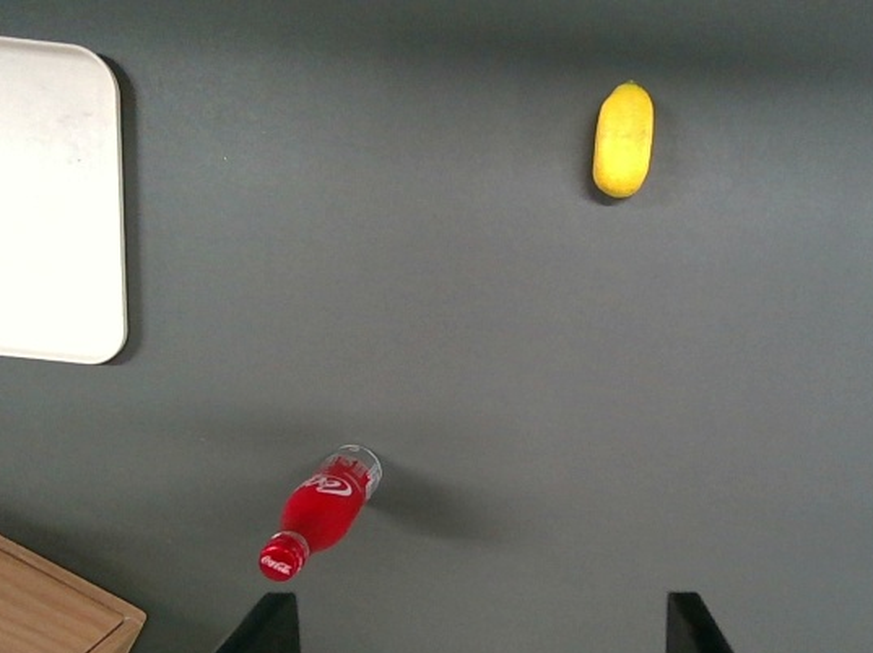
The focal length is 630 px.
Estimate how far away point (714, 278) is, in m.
0.565
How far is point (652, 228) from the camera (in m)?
0.556
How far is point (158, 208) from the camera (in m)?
0.552
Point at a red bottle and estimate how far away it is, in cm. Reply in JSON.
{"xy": [321, 512], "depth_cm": 47.3}
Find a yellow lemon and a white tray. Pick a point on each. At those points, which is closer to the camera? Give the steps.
Yellow lemon: pixel (623, 140), depth ≈ 49.3 cm
White tray: pixel (52, 309), depth ≈ 57.0 cm
Comparison: 49.3 < 57.0
Answer: yellow lemon
